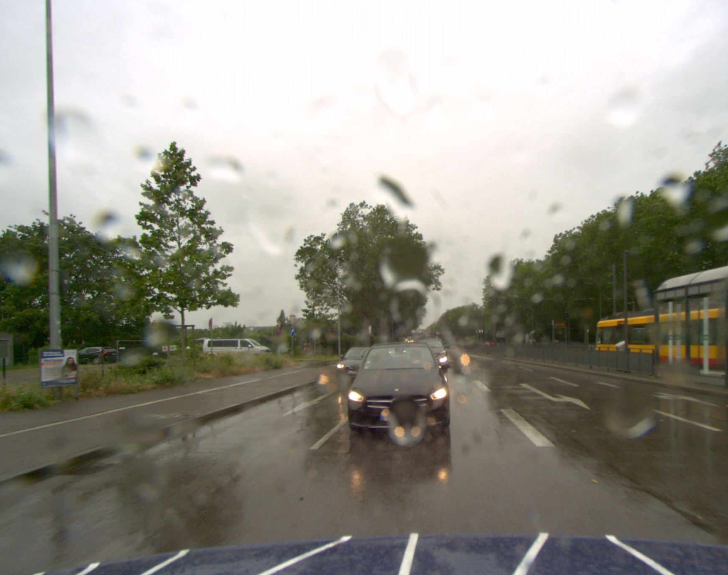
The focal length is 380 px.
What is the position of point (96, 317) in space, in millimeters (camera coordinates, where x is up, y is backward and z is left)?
(-3276, -41329, 25675)

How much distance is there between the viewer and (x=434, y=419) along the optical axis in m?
6.24

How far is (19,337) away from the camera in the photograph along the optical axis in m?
48.4

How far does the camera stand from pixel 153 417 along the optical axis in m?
8.62

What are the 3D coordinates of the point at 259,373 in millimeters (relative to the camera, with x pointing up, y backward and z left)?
(-4123, -18461, 4755)

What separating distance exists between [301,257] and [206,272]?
35.5m

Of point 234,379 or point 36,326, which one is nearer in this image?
point 234,379

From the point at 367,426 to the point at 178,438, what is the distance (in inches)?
151

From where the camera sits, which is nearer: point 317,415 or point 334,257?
point 317,415

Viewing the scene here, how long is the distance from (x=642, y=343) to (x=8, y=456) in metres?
27.5

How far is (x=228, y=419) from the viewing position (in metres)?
8.99

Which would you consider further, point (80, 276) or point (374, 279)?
point (80, 276)

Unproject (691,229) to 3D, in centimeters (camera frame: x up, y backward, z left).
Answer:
(556, -3331, -3087)

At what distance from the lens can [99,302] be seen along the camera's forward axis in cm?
4259

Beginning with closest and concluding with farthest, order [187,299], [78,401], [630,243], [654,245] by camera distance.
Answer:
[78,401]
[187,299]
[654,245]
[630,243]

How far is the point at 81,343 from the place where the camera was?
4282 cm

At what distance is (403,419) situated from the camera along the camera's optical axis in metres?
6.09

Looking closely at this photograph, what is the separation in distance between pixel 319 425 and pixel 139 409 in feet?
15.2

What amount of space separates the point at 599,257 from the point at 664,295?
45.4 meters

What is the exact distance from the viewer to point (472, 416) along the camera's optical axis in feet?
25.7

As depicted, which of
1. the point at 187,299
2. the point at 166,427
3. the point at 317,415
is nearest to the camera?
the point at 166,427

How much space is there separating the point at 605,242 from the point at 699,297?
38.2 m

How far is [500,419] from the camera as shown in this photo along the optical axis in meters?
7.24
